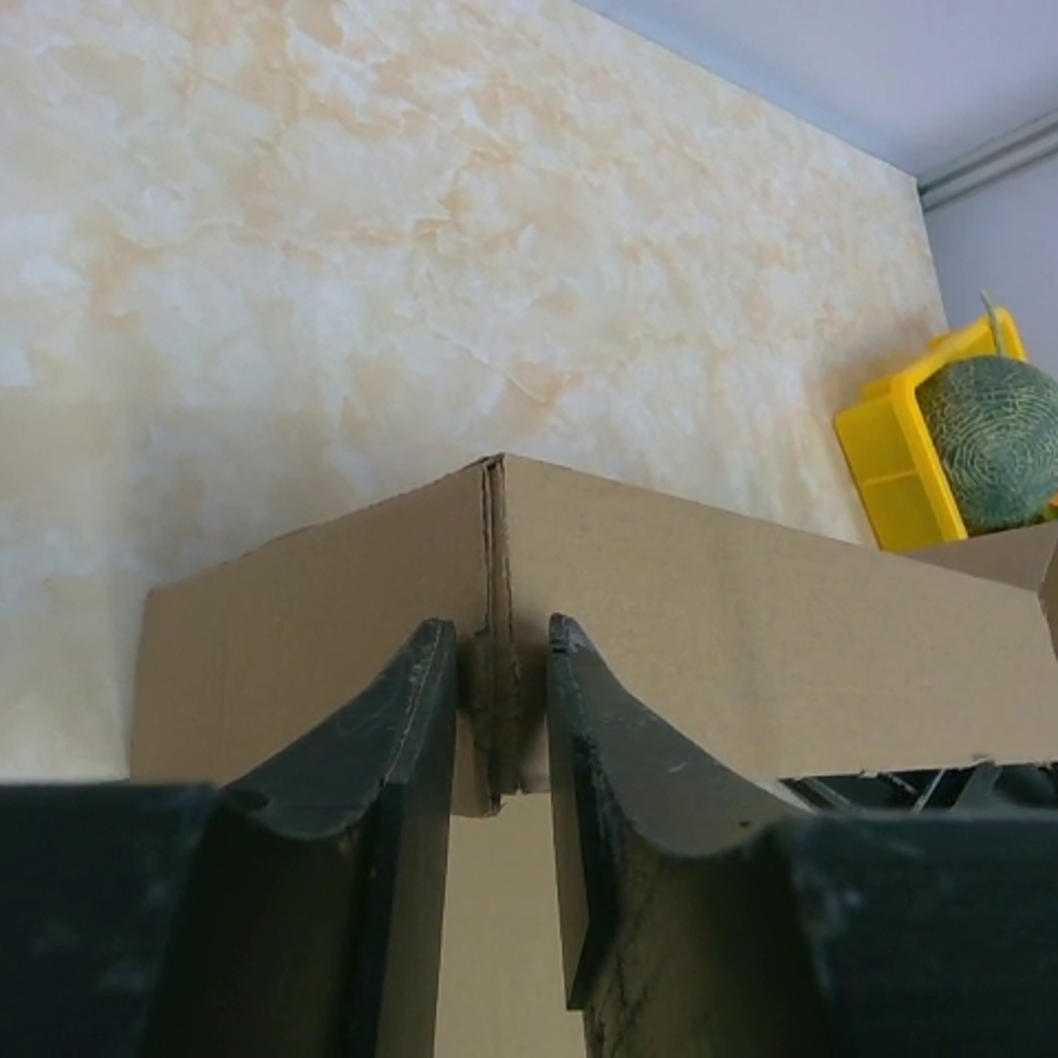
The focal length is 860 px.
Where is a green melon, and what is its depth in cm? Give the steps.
Pixel: (1003, 424)
Opposite edges: (978, 357), (1038, 509)
Span in the image = √((1038 − 978)² + (509 − 357)²) = 163 px
Physical span ≈ 11.0 cm
Depth = focal length × physical span / span in the image = 860 × 11.0 / 163 = 58.0 cm
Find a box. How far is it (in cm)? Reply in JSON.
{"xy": [807, 655], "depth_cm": 20.1}
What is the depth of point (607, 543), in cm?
16.7
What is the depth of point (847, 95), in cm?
68.4
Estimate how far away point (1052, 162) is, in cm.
77.5
